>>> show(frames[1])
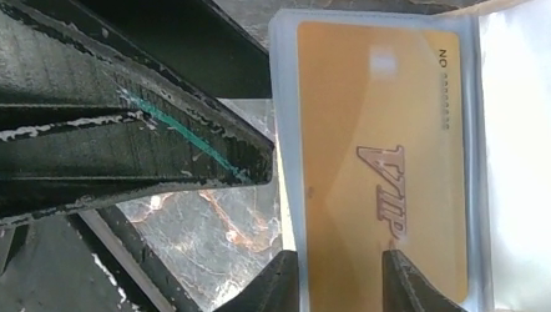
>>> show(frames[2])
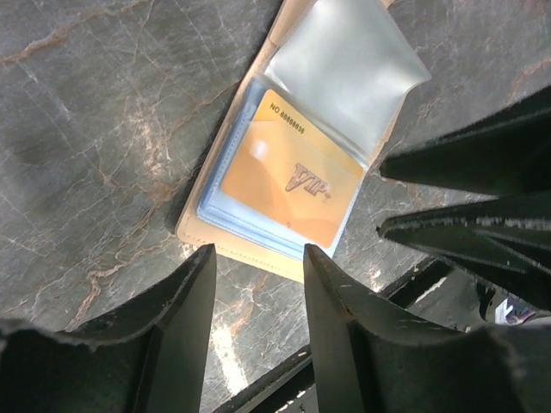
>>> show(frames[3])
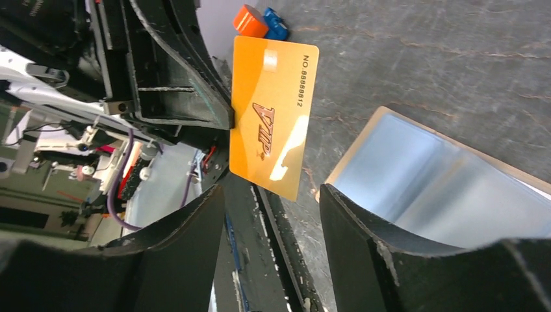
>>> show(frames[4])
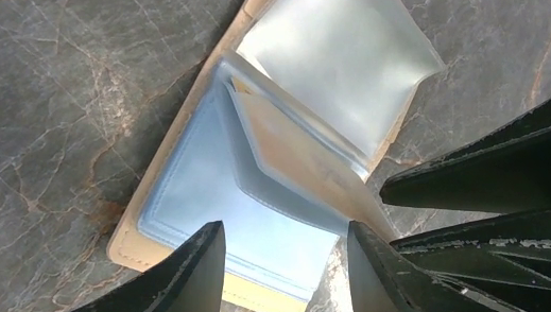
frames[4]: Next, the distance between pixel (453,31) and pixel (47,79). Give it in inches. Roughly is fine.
Approximately 8 in
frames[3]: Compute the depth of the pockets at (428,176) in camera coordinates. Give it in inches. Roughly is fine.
Approximately 7 in
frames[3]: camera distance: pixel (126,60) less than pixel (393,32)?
Yes
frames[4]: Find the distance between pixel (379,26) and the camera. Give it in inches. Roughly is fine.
Approximately 8 in
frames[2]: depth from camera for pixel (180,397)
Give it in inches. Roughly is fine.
Approximately 3 in
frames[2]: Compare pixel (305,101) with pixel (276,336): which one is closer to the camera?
Pixel (305,101)
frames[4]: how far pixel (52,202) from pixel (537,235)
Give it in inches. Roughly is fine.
Approximately 6 in
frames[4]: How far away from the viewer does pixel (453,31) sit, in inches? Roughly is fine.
Approximately 10 in
